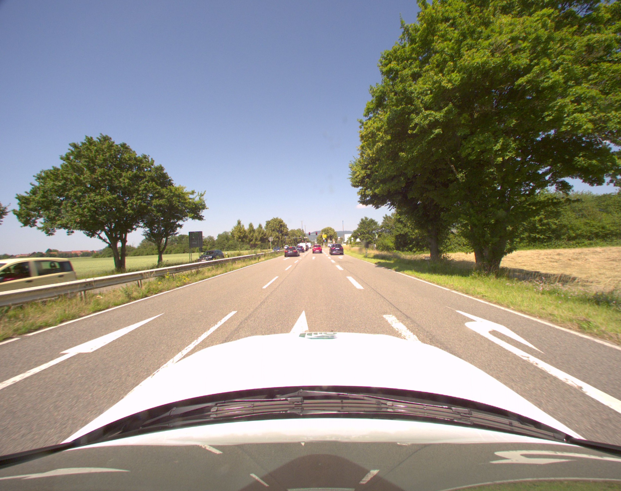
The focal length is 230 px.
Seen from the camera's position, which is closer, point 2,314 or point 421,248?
point 2,314

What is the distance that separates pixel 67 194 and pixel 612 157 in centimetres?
3380

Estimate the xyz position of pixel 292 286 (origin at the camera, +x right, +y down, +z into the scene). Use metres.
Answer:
(-0.84, 1.55, 8.60)

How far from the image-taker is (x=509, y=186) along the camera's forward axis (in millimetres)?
9059

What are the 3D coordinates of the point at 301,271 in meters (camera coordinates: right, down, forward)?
(-0.76, 1.54, 13.25)

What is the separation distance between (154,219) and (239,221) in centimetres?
3814

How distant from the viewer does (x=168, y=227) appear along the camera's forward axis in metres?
28.4

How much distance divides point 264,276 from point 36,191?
23571 mm

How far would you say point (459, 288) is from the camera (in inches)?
289

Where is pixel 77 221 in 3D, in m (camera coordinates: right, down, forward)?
(-19.24, -1.78, 18.83)

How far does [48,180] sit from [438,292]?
98.0 feet

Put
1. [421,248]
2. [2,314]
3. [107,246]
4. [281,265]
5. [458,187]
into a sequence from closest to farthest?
[2,314] → [458,187] → [281,265] → [107,246] → [421,248]

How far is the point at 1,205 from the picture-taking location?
585 inches

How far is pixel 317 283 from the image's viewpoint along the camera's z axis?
893 cm

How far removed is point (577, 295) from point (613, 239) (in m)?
53.8

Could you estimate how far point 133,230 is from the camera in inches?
1100

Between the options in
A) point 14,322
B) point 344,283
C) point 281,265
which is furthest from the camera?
point 281,265

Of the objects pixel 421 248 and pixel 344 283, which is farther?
pixel 421 248

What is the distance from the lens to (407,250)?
4373cm

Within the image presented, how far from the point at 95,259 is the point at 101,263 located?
274mm

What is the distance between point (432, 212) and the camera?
16899 mm

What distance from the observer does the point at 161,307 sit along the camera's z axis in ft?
19.6

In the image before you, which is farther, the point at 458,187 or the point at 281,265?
the point at 281,265
